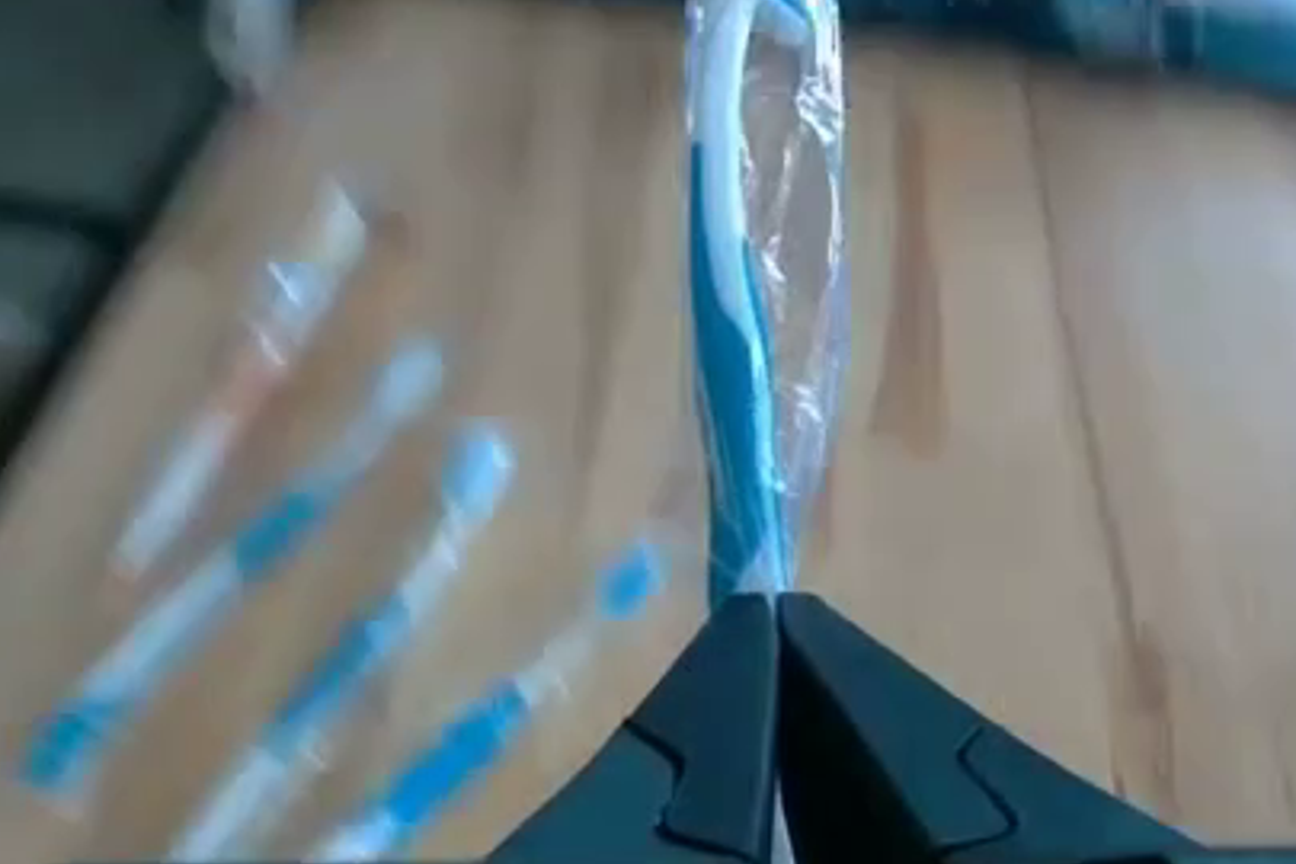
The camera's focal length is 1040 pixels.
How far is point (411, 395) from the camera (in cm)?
37.2
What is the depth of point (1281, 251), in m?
0.48
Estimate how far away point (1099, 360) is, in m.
0.42
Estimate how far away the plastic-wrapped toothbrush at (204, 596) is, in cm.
32.9
